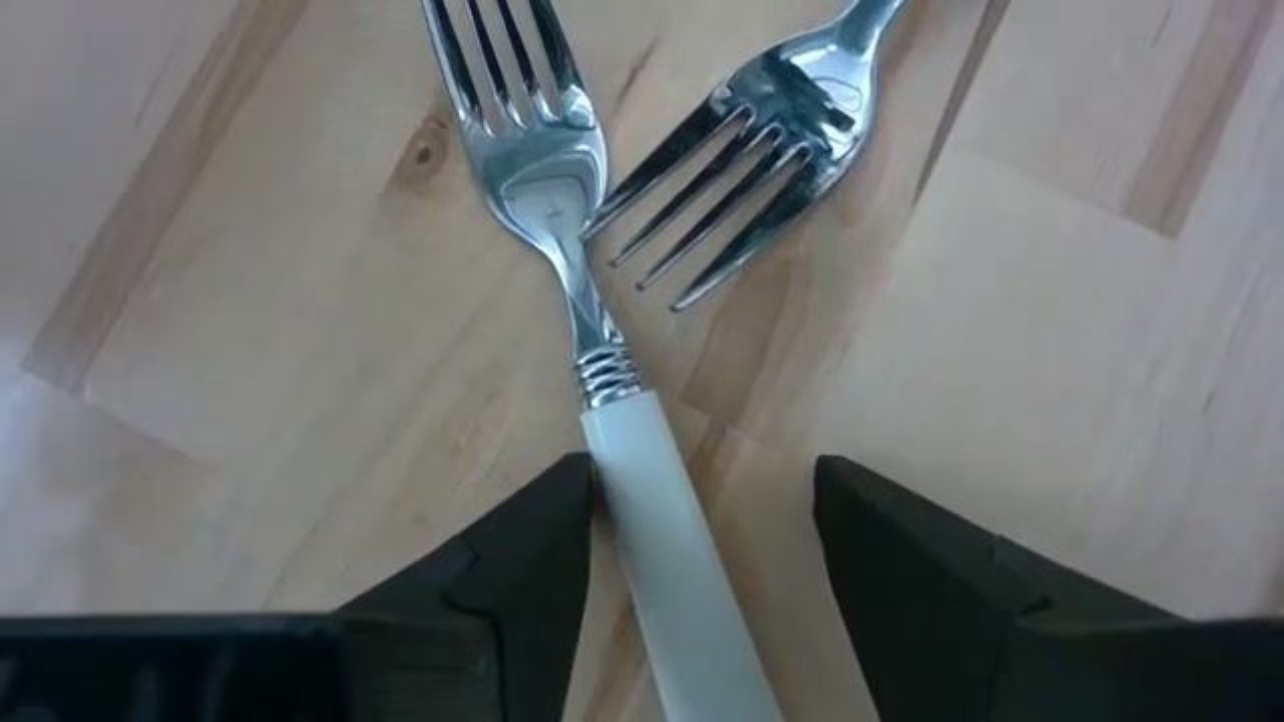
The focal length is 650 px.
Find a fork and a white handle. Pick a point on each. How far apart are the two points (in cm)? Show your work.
Fork: at (795, 97), depth ≈ 11.2 cm
White handle: at (711, 678), depth ≈ 9.4 cm
Gap across the image ≈ 9.3 cm
Depth gap = 11.2 - 9.4 = 1.8 cm
Distance = √(gap across the image² + depth gap²) = √(9.3² + 1.8²) = 9.5 cm
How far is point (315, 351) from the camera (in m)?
0.111
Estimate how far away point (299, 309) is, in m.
0.112
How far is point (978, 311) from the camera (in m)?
0.109
